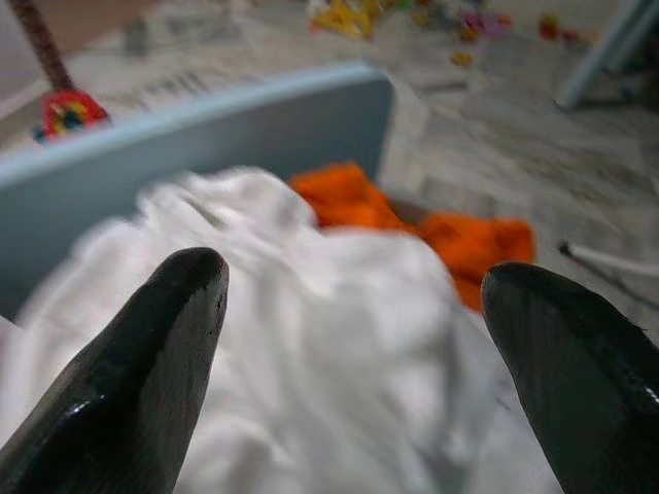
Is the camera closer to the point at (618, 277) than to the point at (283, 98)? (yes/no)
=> No.
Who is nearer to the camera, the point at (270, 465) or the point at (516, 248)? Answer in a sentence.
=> The point at (270, 465) sits closer.
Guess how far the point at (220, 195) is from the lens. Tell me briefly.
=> Close to 8.6 inches.
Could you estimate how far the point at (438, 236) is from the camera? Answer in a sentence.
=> I'd say 12.5 inches.
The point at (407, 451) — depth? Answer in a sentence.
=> I'd say 5.0 inches.
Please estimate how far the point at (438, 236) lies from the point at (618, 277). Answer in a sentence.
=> The distance is about 36.4 inches.
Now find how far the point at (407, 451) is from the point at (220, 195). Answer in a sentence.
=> It's about 6.0 inches.
